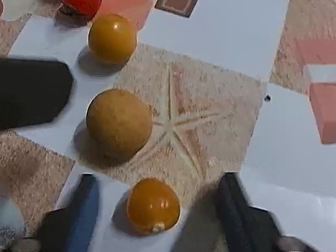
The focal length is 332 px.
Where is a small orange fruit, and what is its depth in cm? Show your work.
Pixel: (153, 207)
Edge pixels: (125, 212), (179, 198)
Span in the image = sqrt((179 - 125)**2 + (212 - 198)**2) = 56 px
Real span ~ 2.0 cm
Depth = focal length * real span / span in the image = 332 * 2.0 / 56 = 11.9 cm
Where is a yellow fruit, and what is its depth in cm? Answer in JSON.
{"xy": [112, 37], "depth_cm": 14.0}
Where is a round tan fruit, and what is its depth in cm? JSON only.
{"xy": [118, 124], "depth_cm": 12.4}
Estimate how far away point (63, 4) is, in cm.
15.9
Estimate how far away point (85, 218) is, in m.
0.10
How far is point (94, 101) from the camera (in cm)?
13.0
